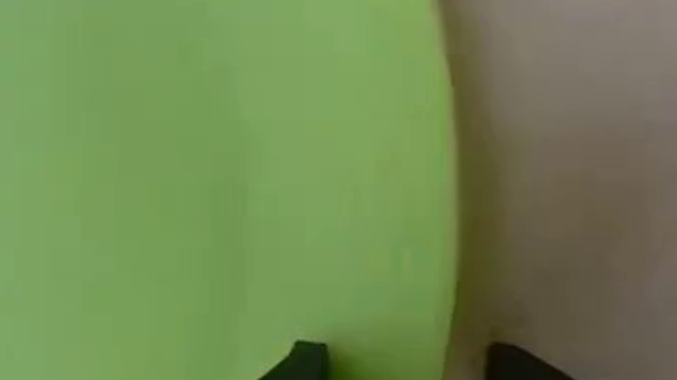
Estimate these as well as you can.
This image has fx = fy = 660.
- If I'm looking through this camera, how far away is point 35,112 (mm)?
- Its depth is about 130 millimeters.
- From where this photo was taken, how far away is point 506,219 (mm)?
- Depth: 118 millimeters.
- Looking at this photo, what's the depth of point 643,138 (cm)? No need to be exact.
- Looks like 11 centimeters.
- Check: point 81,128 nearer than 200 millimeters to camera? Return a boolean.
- true
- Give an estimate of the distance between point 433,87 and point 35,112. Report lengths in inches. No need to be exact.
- Roughly 3 inches.
